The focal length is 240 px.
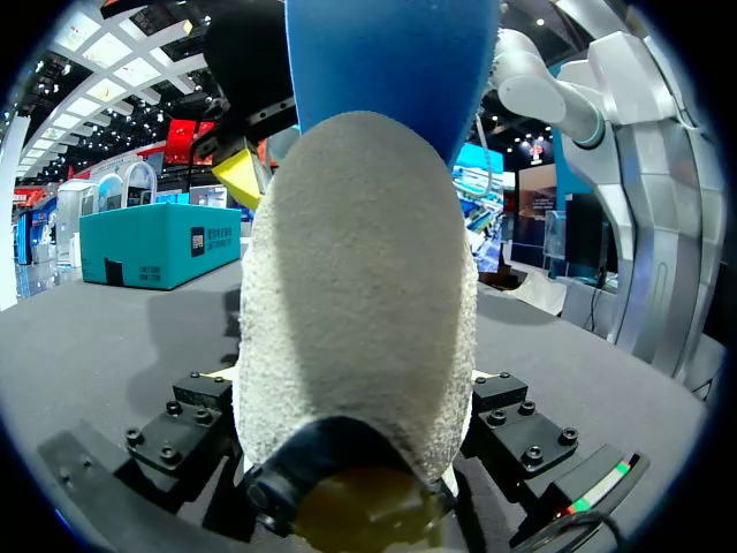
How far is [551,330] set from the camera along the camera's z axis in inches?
9.63

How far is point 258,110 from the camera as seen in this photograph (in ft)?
0.494

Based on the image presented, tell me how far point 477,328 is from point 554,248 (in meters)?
2.240

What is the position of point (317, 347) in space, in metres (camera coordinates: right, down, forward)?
(-0.009, 0.015, 0.048)

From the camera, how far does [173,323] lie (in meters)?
0.205

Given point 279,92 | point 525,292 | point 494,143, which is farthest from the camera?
point 494,143

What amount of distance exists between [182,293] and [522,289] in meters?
2.235

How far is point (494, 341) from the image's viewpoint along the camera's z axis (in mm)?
223

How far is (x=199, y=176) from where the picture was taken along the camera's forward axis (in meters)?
4.597

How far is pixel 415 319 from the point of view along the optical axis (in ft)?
0.168

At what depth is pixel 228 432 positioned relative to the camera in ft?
0.189

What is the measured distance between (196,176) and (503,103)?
6.370 m

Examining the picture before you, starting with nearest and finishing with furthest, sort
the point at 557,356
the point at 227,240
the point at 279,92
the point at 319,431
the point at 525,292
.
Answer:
the point at 319,431, the point at 279,92, the point at 557,356, the point at 227,240, the point at 525,292

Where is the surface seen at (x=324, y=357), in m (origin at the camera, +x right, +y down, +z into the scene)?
(-0.007, 0.017, 0.048)

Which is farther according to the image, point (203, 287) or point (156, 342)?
point (203, 287)

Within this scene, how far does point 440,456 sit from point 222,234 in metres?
0.600

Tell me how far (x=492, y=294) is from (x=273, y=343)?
0.461 m

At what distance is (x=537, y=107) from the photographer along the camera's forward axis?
0.281 m

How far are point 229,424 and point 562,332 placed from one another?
355 mm

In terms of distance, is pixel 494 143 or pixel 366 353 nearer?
pixel 366 353

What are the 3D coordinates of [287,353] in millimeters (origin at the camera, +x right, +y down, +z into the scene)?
(-15, 16, 48)

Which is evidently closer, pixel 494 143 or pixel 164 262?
pixel 164 262

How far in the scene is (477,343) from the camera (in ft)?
0.719
